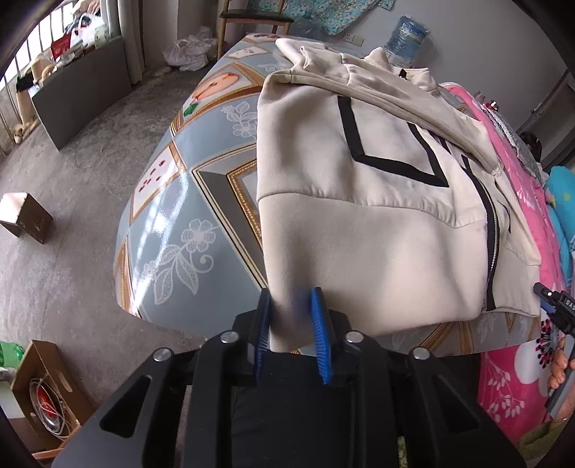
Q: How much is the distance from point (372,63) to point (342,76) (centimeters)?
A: Around 22.0 cm.
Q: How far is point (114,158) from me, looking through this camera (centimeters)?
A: Around 64.1 cm.
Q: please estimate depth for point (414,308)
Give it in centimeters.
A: Around 12.2 cm.
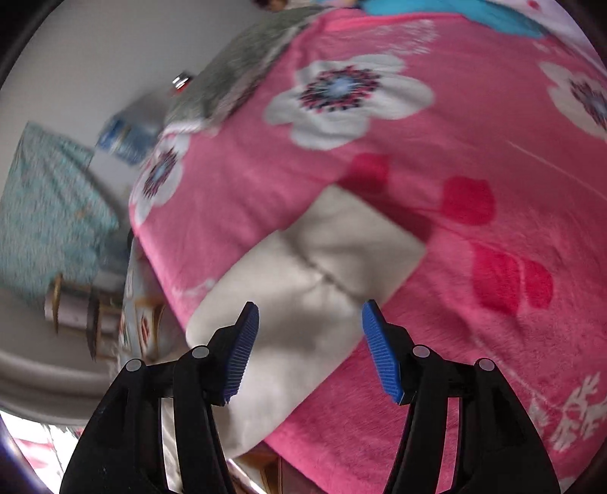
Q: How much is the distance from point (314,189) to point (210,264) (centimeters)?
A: Around 14.6 cm.
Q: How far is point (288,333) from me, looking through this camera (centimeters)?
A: Around 16.4 cm.
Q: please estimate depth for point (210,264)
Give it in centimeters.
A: Around 25.9 cm.
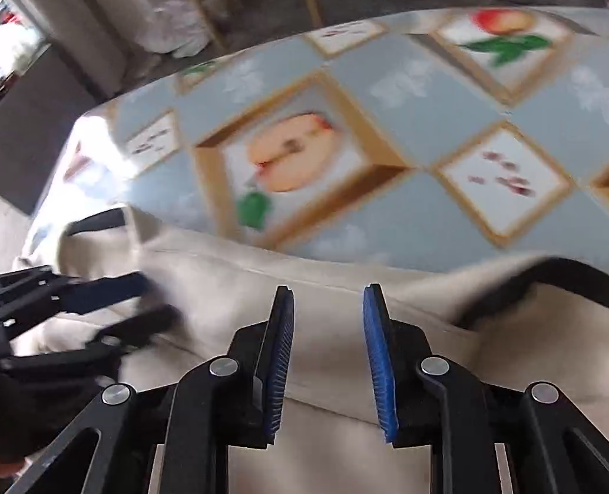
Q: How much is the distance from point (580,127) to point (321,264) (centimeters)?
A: Around 17.7 cm.
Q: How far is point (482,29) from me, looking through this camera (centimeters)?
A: Around 22.8 cm.
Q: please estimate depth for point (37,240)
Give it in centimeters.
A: Around 30.1 cm.
